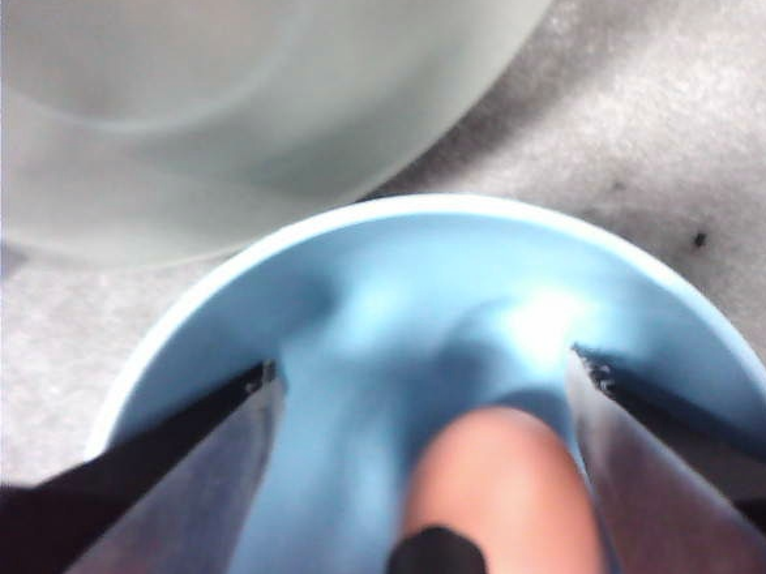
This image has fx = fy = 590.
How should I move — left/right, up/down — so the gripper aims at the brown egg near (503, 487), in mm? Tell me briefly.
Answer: Approximately 14 mm to the right and 6 mm down.
